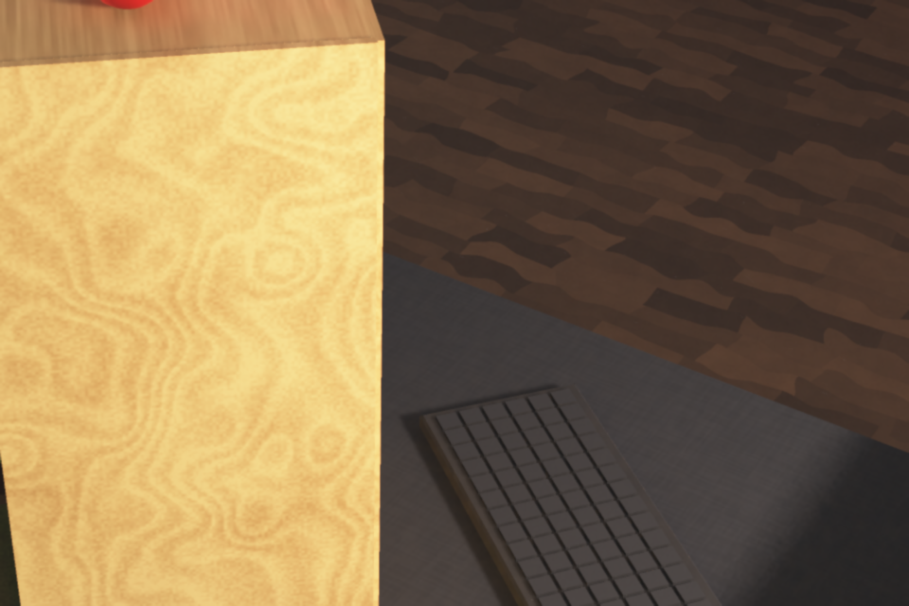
Work out whether point (647, 98) or point (333, 229) is the more distant one. Return JSON. -> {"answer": "point (647, 98)"}
How far is point (127, 228) from where the picture was taken? Answer in feet. Return JSON. -> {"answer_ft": 3}
Say the depth of point (390, 543). Answer in feet. Return JSON. -> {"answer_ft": 5}
